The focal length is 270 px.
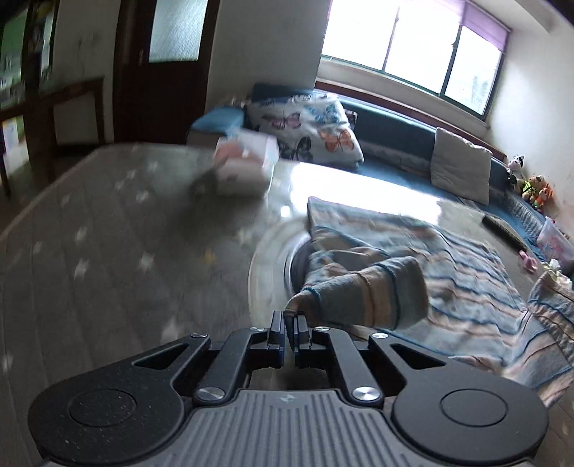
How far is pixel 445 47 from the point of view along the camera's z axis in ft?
5.830

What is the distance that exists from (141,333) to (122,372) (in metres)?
0.178

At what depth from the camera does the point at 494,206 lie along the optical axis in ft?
5.702

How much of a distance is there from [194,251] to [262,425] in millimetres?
283

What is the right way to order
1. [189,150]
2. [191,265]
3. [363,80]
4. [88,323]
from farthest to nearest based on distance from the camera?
[363,80]
[189,150]
[191,265]
[88,323]

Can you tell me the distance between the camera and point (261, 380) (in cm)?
20.6

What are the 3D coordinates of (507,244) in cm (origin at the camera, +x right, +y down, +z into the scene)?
(56.9, -2.0, 52.2)

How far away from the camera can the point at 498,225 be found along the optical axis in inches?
21.99

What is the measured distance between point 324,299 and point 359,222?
26.2 cm

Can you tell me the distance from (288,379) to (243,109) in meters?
1.583

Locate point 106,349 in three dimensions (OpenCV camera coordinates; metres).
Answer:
(-0.165, 0.088, 0.190)

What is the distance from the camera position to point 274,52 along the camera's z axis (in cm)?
148.0

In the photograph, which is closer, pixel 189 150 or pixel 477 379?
pixel 477 379

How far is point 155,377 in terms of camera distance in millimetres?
63

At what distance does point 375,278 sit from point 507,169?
2.582 meters

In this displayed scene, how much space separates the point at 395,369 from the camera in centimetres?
7.1

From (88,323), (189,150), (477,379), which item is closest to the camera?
(477,379)

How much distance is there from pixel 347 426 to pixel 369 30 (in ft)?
9.483

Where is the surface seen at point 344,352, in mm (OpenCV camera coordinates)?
(19, 34, 84)

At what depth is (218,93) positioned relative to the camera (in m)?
1.650

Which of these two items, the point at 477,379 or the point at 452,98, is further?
the point at 452,98

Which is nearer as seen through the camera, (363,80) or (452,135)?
(452,135)

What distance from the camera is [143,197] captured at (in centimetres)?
37.5
